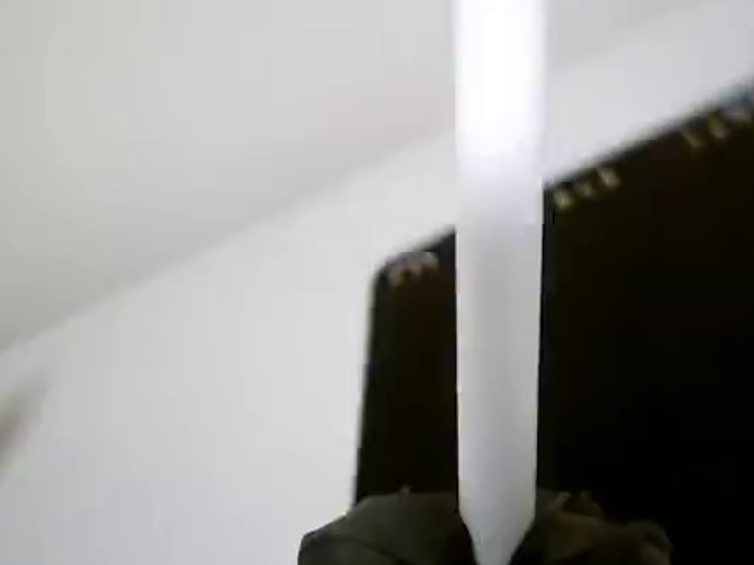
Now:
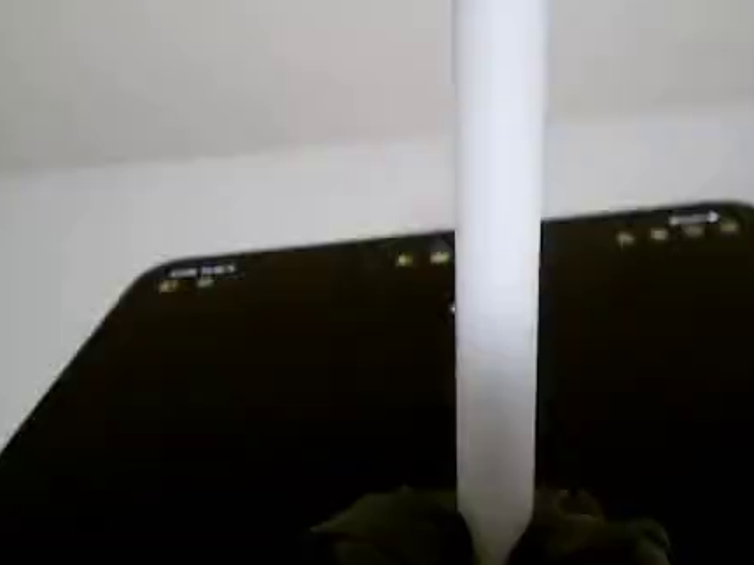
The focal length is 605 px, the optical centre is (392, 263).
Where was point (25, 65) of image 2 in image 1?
[200, 148]
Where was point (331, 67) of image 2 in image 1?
[417, 67]
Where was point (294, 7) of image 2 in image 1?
[376, 35]
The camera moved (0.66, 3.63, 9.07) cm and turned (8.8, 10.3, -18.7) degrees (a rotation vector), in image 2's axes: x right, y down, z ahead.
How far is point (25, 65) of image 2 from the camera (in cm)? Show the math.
Match in image 1: (200, 148)
Lens distortion: small
With the camera's turn undone = (200, 148) rotated by (-8.8, -10.3, 18.7) degrees = (116, 160)
Disparity in y = 160 − 65 = 95 px
Pixels from centre = 160 − 263 = -103 px
Depth = (focal length × move down − pixels from centre × move ahead) / disparity = (605 × 3.63 − (-103) × 9.07) / 95 = (2196.15 − (-934.21)) / 95 = 3130.36 / 95 = 33.0 cm
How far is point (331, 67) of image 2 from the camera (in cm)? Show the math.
Match in image 1: (417, 67)
Lens distortion: small
With the camera's turn undone = (417, 67) rotated by (-8.8, -10.3, 18.7) degrees = (355, 164)
Disparity in y = 164 − 67 = 97 px
Pixels from centre = 164 − 263 = -99 px
Depth = (focal length × move down − pixels from centre × move ahead) / disparity = (605 × 3.63 − (-99) × 9.07) / 97 = (2196.15 − (-897.93)) / 97 = 3094.08 / 97 = 31.9 cm
